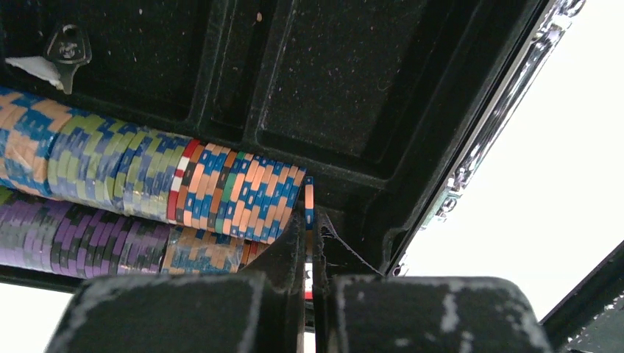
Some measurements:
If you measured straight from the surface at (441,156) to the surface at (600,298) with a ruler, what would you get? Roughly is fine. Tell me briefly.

Going straight from the surface at (441,156) to the surface at (600,298) covers 24 cm.

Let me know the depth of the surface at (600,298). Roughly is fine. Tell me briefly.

The distance from the camera to the surface at (600,298) is 25 cm.

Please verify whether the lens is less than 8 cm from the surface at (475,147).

nope

